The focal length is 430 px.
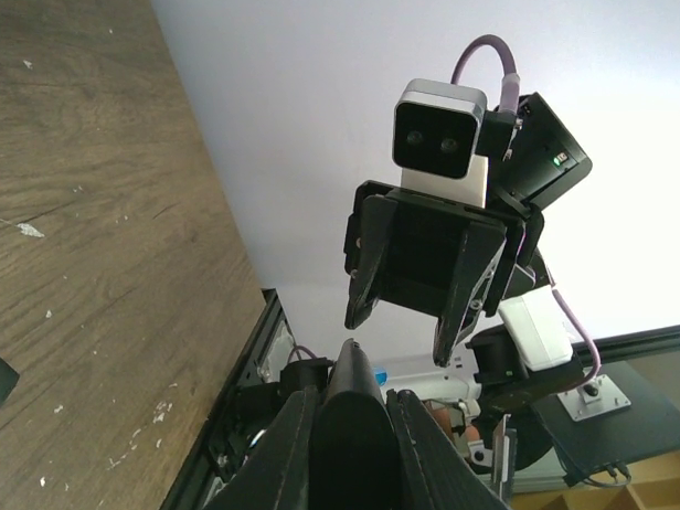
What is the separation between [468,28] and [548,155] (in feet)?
1.707

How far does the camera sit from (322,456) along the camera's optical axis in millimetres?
69

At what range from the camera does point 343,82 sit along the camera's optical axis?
73.9 centimetres

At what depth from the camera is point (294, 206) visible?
2.706 feet

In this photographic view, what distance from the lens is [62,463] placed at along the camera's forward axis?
0.342 meters

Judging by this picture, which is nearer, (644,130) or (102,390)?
(102,390)

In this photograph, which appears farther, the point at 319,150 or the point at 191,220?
the point at 319,150

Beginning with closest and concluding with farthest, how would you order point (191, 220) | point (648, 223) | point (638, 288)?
point (191, 220)
point (648, 223)
point (638, 288)

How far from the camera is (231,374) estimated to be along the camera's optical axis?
63.7 centimetres

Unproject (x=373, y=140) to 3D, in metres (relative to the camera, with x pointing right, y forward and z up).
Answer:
(0.060, 0.772, 0.204)

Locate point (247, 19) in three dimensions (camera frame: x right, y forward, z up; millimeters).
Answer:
(-151, 712, 387)

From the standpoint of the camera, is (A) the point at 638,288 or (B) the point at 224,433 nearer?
(B) the point at 224,433

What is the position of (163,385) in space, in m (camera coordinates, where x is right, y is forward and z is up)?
(-0.197, 0.486, -0.147)

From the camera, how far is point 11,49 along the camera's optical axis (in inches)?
15.47

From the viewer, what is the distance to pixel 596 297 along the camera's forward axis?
87.2cm

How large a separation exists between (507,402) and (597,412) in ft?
1.395

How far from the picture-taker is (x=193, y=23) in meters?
0.719

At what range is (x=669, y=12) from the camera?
67.2 cm

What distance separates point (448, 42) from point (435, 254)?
58.3 cm

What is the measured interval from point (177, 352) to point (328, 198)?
0.409 metres

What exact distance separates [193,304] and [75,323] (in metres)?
0.201

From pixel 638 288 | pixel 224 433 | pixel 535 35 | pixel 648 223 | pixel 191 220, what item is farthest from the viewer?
pixel 638 288

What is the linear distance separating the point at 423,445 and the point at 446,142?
18.4 centimetres
